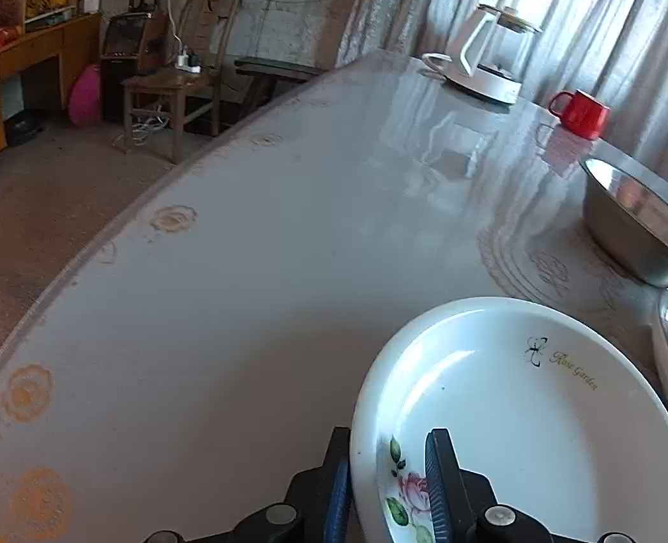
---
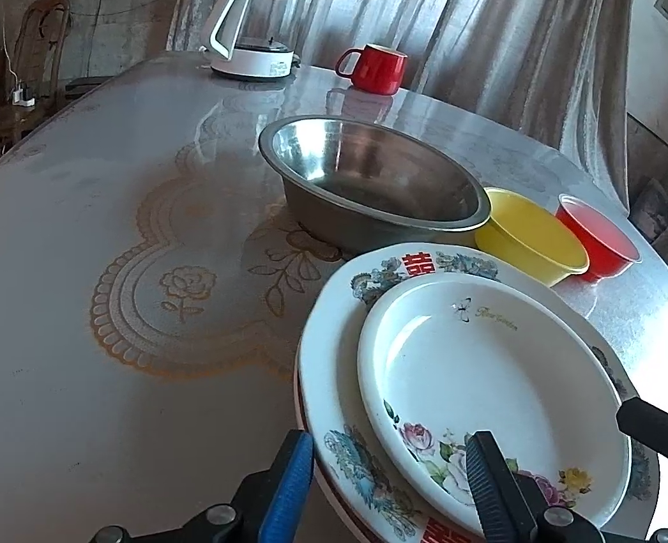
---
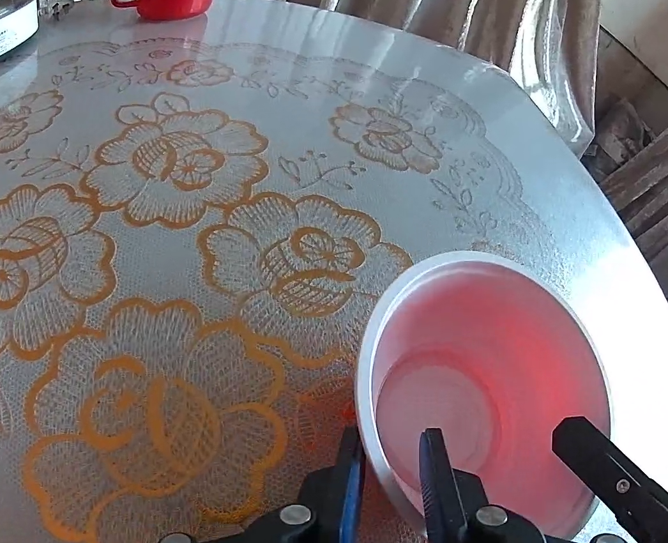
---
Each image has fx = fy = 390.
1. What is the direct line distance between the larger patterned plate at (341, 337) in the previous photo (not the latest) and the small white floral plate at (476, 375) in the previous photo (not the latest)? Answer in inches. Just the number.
3.1
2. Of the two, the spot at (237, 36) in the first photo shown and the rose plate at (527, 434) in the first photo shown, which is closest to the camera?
rose plate at (527, 434) in the first photo shown
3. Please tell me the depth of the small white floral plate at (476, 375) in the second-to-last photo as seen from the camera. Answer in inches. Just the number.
7.2
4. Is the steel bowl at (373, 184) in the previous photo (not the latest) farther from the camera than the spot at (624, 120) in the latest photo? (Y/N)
N
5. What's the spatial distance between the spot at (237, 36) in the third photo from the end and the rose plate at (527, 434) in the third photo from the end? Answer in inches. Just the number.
86.6
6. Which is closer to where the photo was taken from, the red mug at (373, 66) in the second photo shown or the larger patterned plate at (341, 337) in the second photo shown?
larger patterned plate
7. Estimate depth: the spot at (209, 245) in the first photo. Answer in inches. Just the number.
7.3
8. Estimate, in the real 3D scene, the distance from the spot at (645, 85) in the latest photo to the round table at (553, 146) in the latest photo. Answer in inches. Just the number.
89.1
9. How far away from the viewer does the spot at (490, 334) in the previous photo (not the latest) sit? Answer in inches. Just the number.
7.9
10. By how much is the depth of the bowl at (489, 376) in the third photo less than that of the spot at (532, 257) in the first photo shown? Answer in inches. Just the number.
2.5
